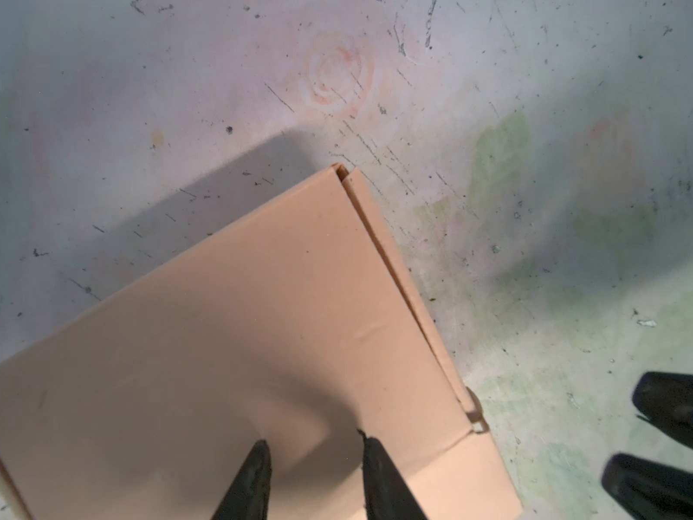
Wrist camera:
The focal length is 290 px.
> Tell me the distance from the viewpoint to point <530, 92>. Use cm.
16.4
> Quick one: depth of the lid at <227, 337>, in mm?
90
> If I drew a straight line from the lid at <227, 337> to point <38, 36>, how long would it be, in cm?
15.1
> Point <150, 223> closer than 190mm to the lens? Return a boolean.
True
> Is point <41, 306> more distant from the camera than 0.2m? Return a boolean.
False
